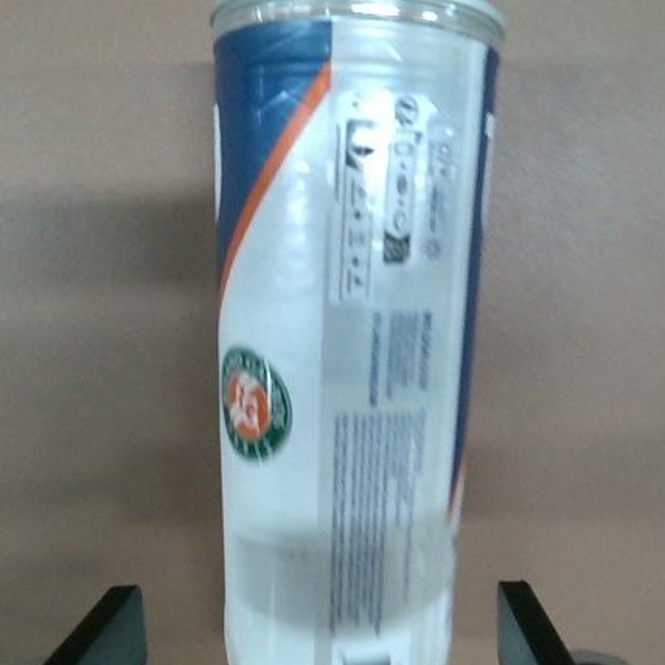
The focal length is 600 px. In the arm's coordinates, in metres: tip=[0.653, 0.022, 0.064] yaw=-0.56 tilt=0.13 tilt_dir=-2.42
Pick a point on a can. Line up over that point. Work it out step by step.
Can: pixel (341, 356)
Where the gripper would land: (321, 594)
Error right in the image: about 0.008 m
Error up in the image: about 0.069 m
Image right, in the arm's axes = (cos(yaw), sin(yaw)) = (cos(-0.56), sin(-0.56)) = (0.847, -0.531)
Image up, in the arm's axes = (-sin(yaw), cos(yaw)) = (0.531, 0.847)
Move = error right * image right + error up * image up = 0.008 * (0.847, -0.531) + 0.069 * (0.531, 0.847) = (0.043, 0.054) m
New position = tip + move = (0.653, 0.022) + (0.043, 0.054) = (0.696, 0.076) m
Distance to move = sqrt(0.043^2 + 0.054^2) = 0.069 m
Lined up to begin with (within 0.02 m)? 0.069 >= 0.02, so no
